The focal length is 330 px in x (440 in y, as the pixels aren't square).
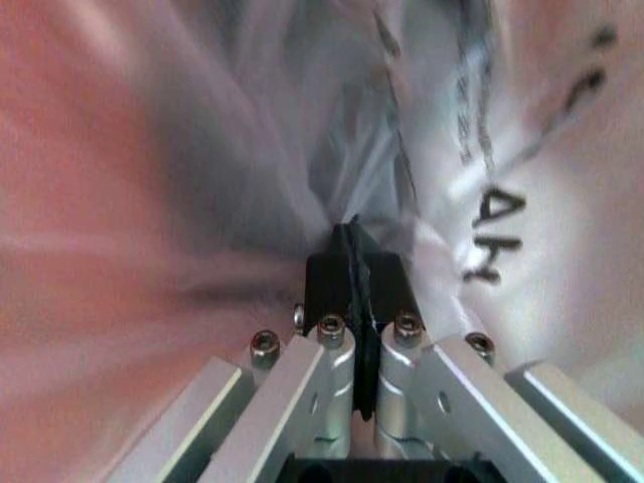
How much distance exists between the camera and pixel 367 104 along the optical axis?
0.116 metres

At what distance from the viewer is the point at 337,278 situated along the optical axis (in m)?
0.095

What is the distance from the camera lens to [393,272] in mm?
97
